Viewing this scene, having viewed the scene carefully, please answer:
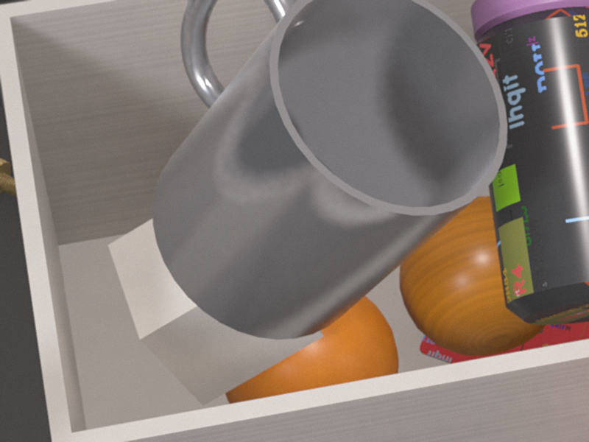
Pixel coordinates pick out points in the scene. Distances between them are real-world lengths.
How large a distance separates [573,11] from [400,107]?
0.073 m

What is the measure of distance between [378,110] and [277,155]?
0.321 ft

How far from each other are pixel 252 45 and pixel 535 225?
0.549 feet

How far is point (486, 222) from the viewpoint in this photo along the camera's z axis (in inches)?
30.59

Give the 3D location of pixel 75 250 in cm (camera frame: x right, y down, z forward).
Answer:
(-10.3, 1.4, 85.6)

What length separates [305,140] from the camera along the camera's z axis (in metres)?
0.717

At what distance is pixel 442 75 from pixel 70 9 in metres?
0.161

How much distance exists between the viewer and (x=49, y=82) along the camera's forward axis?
75.7 centimetres

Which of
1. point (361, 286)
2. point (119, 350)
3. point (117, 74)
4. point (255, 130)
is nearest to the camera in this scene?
point (255, 130)

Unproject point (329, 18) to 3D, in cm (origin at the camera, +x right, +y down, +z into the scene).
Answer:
(1.2, -7.1, 64.3)

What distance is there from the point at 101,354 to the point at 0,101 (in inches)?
49.81

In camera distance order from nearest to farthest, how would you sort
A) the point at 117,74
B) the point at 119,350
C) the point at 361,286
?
the point at 361,286, the point at 117,74, the point at 119,350

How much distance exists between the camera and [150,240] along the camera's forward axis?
73.0cm

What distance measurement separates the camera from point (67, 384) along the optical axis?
65.7 centimetres

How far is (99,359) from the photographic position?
2.703 feet

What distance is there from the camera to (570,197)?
65.2cm

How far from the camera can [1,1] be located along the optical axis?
2.132 metres

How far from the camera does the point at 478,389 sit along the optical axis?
25.04 inches

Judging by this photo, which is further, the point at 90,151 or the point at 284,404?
the point at 90,151

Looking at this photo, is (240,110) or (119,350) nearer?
(240,110)

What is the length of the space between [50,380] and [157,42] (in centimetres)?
17.8

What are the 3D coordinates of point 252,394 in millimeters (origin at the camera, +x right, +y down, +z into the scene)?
(-17, 71, 751)

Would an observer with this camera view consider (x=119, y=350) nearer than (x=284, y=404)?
No
